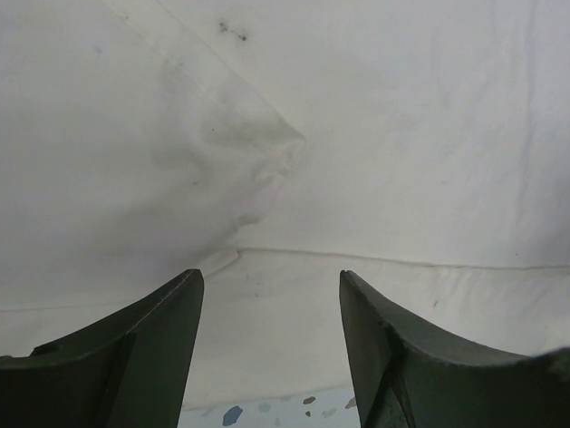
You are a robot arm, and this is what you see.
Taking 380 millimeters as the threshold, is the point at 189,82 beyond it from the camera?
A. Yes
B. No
B
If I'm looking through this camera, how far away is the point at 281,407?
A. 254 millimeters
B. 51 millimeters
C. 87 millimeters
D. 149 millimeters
A
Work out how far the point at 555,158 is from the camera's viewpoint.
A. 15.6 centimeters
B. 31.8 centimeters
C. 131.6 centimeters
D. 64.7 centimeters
B
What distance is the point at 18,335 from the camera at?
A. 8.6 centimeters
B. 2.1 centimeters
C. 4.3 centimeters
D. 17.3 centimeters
D
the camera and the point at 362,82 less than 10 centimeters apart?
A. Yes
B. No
B
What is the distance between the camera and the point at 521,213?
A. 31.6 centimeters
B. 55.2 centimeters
A
